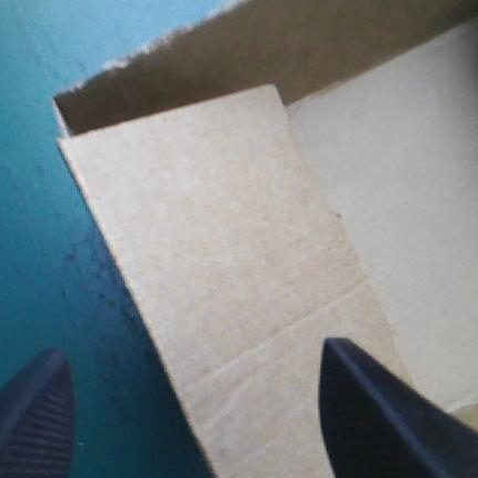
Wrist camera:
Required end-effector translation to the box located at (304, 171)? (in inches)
Right 1.7 inches / up 0.9 inches / forward 4.1 inches.

